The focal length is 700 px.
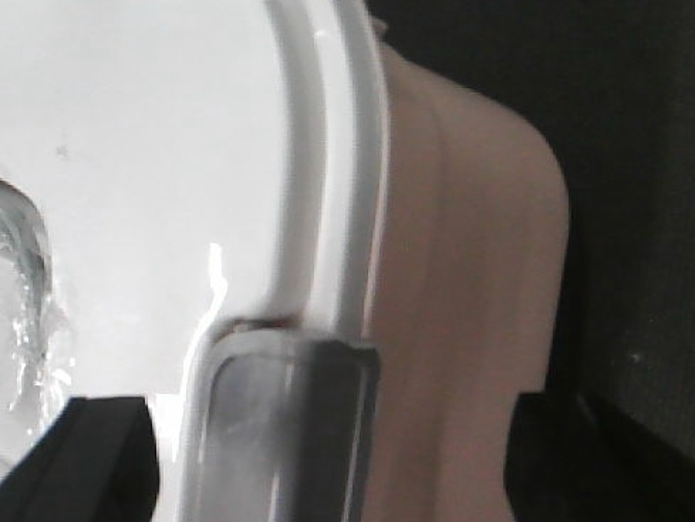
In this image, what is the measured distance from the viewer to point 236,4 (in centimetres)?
13.4

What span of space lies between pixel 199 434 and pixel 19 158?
119 mm

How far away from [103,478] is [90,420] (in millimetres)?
14

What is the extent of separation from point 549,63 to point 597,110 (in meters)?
0.026

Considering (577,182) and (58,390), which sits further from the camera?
(577,182)

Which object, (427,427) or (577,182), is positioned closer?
(427,427)

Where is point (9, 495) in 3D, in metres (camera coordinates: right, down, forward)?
(-0.041, 0.029, 0.086)

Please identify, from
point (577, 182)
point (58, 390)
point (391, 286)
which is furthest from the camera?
point (577, 182)

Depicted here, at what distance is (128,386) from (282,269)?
0.063 m

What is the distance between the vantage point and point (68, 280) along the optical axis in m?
0.183

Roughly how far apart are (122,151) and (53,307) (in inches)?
2.18

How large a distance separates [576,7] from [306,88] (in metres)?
0.158

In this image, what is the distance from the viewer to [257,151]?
0.128m

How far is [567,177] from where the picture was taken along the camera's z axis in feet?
0.794

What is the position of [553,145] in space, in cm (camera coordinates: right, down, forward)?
(7.1, -4.0, 24.6)

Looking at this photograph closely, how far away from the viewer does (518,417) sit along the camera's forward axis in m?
0.111

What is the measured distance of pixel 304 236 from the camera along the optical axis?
124 mm

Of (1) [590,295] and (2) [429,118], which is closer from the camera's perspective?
(2) [429,118]

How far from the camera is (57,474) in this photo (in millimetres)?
89

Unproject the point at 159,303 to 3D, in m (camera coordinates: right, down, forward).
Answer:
(-0.041, 0.009, 0.153)

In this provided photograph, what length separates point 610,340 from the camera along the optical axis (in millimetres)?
230

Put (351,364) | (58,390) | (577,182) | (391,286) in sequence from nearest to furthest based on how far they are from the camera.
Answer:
(351,364) < (391,286) < (58,390) < (577,182)

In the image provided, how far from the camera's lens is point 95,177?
172 mm
